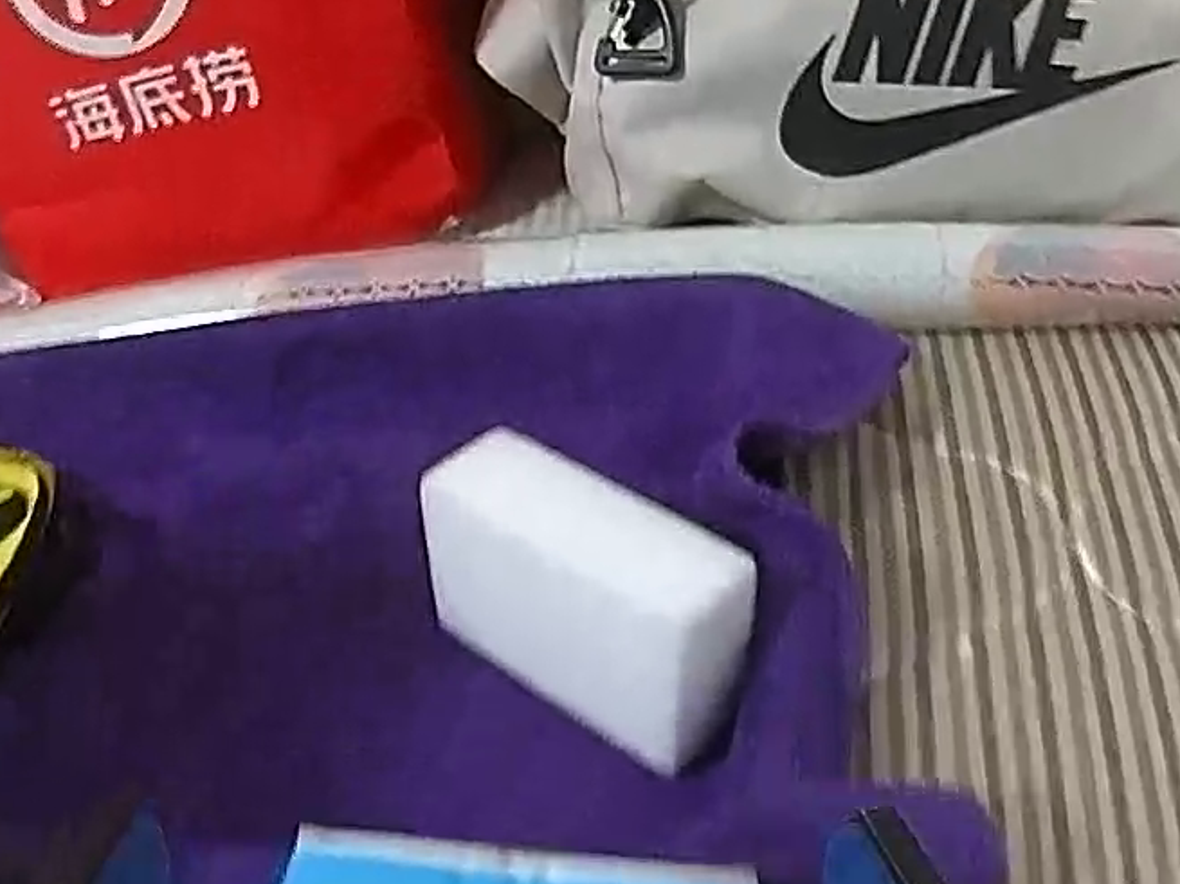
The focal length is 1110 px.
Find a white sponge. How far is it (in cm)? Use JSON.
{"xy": [609, 604], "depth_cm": 23.9}
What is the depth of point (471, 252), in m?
0.378
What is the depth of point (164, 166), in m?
0.436
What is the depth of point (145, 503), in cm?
36.9
